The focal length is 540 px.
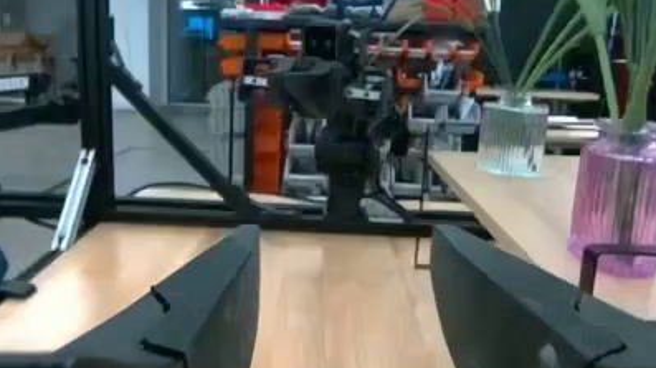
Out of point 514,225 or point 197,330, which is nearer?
point 197,330

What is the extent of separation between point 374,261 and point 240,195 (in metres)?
0.22

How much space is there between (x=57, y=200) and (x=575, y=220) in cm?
72.1

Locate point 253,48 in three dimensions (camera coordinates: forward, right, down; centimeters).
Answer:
(271.6, -38.9, -70.5)

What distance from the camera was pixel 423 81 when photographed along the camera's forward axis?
2329 millimetres

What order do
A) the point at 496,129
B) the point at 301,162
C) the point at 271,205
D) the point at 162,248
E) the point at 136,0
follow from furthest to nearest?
the point at 136,0, the point at 301,162, the point at 271,205, the point at 162,248, the point at 496,129

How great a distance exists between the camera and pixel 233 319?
81mm

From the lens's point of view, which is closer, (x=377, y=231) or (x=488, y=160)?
(x=488, y=160)

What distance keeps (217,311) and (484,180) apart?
1.568 feet

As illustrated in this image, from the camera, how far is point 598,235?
0.34 meters

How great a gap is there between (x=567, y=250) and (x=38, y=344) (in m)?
0.43

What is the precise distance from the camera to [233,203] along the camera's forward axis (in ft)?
2.53

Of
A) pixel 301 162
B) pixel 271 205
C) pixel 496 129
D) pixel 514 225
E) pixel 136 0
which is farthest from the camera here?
pixel 136 0

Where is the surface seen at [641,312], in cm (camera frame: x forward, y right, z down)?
(26.6, 14.9, 6.1)

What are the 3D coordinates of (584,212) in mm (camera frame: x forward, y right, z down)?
(349, 161, 17)

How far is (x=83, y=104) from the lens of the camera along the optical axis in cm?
71.8

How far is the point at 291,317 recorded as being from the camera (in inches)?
21.12

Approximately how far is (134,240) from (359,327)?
0.35 metres

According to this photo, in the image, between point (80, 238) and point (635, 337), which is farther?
point (80, 238)

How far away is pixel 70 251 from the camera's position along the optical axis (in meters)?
0.66

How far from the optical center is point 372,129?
0.73 metres

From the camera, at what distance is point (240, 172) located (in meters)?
2.92
